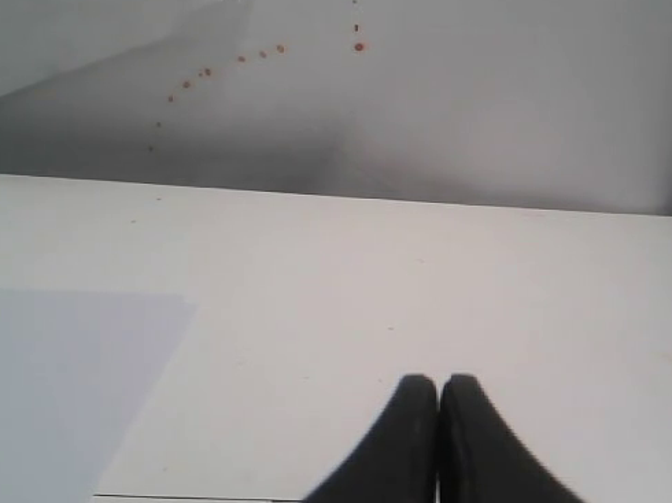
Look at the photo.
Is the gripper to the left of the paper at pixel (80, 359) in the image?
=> no
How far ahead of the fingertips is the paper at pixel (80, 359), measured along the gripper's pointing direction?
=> 0.31 m
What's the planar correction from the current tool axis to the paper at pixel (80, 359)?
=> left by 0.23 m, down by 0.14 m
